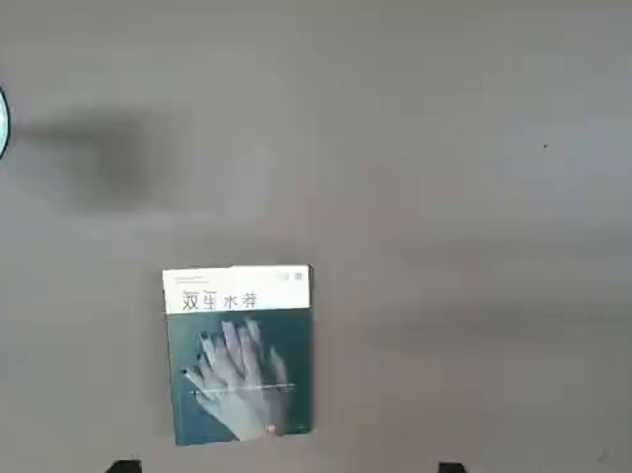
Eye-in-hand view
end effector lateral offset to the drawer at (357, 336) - drawer not visible
